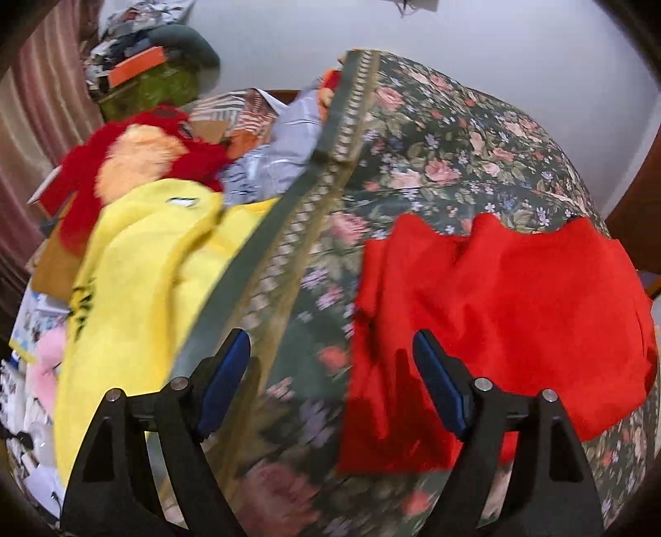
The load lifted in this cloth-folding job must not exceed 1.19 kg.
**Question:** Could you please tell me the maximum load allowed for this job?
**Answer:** 1.19 kg

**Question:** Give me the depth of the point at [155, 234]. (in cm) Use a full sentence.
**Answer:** The point at [155, 234] appears at a camera distance of 17.5 cm.

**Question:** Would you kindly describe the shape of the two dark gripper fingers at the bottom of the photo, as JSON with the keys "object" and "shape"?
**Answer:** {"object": "gripper fingers", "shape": "angular and bent, with flat pads at the tips"}

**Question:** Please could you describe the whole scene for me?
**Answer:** A bed with a dark floral cover has a crumpled red cloth lying on it. To the left is a cluttered pile with a yellow cloth, a fluffy red item and other belongings, beside a striped curtain. Dark gripper fingers reach in from the bottom of the view.

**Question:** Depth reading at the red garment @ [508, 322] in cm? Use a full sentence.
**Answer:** Measured from the camera, the red garment @ [508, 322] is 16.9 cm away.

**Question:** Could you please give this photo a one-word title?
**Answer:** Laundry

